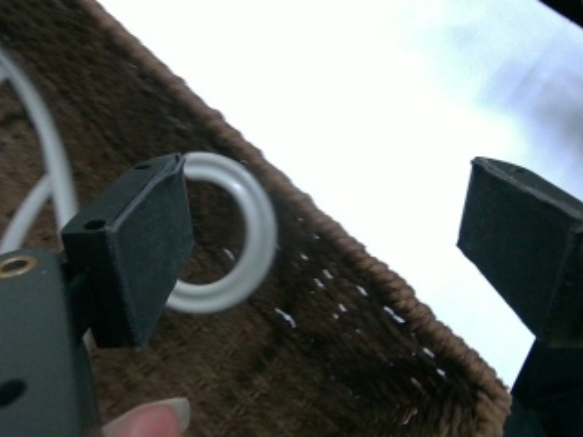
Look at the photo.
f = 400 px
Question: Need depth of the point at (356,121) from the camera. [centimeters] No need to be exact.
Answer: Maybe 34 centimeters.

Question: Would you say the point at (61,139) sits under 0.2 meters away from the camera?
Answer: No

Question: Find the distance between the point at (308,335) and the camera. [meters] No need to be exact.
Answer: 0.22 meters from the camera.

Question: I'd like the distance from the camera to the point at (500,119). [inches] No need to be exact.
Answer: It's roughly 15 inches from the lens.

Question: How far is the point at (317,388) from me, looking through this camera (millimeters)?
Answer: Roughly 228 millimeters from the viewpoint.

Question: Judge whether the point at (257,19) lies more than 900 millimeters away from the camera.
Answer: No

